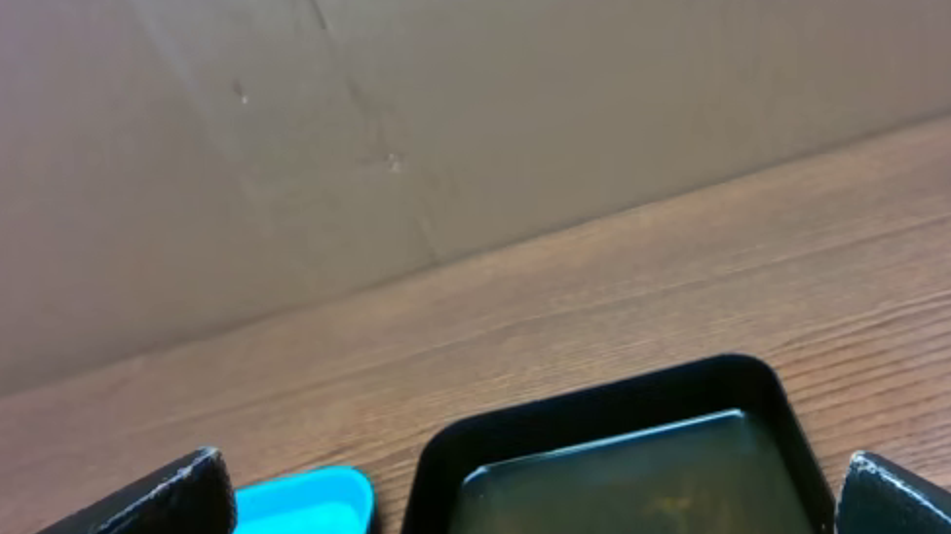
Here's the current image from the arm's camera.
**Question:** What is the remaining forward travel for the fingers to reach the black tray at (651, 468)?
[1] 178 mm
[2] 493 mm
[3] 296 mm
**Answer:** 1

**Question:** Please say if the black tray is on the left or right of the tool.
[1] left
[2] right
**Answer:** 2

